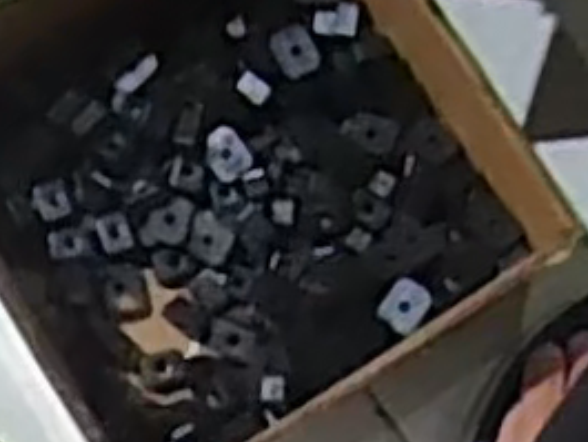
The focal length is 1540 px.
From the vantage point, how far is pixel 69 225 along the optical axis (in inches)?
29.45

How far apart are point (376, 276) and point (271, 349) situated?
2.43 inches

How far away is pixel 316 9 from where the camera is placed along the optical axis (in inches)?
30.34

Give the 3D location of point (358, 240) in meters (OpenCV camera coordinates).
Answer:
(0.031, 0.010, 0.753)

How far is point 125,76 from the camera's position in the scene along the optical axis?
0.750 m

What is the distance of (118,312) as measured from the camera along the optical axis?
0.747m

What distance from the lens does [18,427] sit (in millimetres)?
768

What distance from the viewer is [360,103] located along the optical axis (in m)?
0.762

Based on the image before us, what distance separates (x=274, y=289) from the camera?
75.2 cm

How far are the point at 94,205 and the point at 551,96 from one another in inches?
9.86

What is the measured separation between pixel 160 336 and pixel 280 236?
7.7cm

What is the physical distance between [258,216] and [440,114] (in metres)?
0.102

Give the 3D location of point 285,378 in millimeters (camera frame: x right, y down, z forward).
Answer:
(-4, 74, 722)

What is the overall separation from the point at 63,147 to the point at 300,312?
14.1 centimetres

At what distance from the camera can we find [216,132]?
755 millimetres

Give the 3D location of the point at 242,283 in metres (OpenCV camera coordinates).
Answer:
(-0.025, 0.030, 0.753)

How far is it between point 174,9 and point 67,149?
89mm

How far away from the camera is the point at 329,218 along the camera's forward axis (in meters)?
0.756
